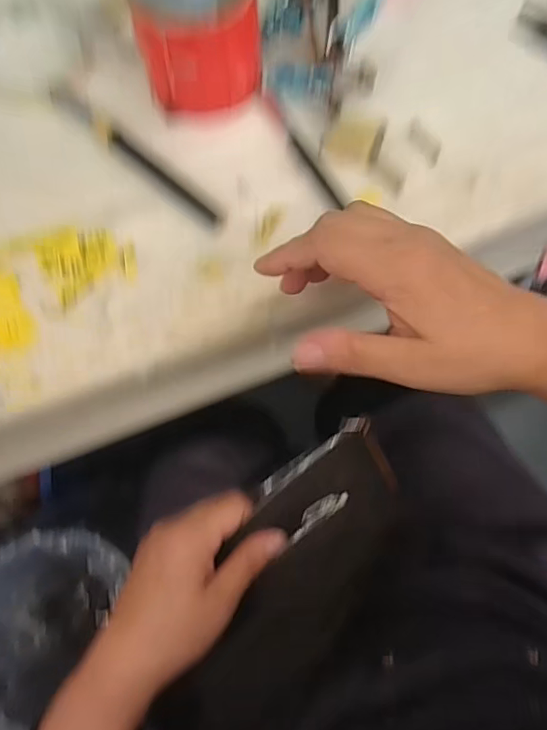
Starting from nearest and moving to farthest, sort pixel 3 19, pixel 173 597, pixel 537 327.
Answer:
pixel 537 327 → pixel 173 597 → pixel 3 19

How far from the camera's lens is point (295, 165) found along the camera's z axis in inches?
13.98

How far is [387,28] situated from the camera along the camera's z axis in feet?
1.24

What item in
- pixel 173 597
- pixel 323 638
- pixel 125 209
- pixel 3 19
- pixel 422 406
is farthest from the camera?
pixel 422 406

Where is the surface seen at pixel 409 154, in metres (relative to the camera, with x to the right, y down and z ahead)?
(0.092, -0.140, 0.349)

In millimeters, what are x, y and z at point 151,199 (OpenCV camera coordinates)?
(-80, -108, 350)

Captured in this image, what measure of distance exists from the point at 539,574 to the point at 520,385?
0.668 feet

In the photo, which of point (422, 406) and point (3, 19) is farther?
point (422, 406)

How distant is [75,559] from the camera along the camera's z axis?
28.05 inches

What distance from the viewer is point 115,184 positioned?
352 mm

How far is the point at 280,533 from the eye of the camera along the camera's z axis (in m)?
0.31

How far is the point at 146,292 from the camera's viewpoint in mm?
329

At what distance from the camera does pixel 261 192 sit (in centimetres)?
35.0

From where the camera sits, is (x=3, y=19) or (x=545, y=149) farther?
(x=3, y=19)

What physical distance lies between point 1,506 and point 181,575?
79.5 cm

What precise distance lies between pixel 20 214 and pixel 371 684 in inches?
14.88

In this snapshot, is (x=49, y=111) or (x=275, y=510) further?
(x=49, y=111)

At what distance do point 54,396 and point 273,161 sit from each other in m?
0.21

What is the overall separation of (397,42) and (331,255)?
0.23 m

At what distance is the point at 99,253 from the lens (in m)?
0.34

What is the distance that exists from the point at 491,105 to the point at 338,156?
11.0 cm

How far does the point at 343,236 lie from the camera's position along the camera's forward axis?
0.797ft

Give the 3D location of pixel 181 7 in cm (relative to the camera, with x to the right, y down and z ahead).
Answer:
(-5.2, -20.4, 31.0)
